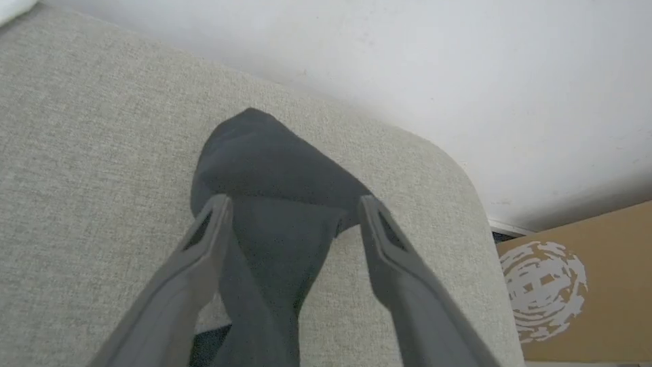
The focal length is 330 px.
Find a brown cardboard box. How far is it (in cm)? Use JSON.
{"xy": [608, 272], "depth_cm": 56.0}
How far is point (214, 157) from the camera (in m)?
0.19
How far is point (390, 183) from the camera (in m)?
0.27
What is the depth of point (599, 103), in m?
0.40
